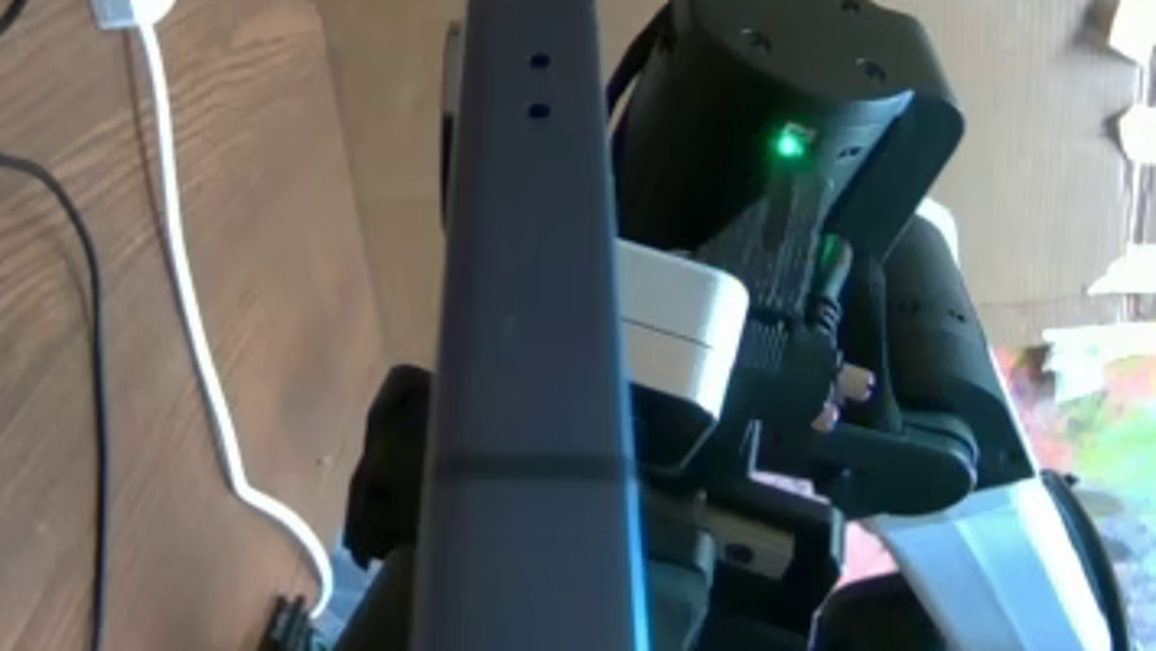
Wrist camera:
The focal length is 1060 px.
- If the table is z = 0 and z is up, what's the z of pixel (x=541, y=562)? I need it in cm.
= 26.3
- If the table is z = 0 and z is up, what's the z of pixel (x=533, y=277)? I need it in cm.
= 26.3
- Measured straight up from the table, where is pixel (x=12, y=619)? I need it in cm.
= 0.0
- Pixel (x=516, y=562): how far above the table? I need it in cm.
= 26.2
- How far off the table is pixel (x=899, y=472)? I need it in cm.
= 33.4
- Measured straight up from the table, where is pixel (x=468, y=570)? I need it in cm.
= 25.9
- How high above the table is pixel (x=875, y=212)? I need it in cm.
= 32.9
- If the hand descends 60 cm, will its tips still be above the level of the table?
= no
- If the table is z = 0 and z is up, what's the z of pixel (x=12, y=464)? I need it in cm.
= 0.0
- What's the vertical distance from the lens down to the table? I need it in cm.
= 27.1
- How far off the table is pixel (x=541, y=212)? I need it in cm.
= 26.3
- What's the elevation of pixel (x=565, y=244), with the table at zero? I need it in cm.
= 26.5
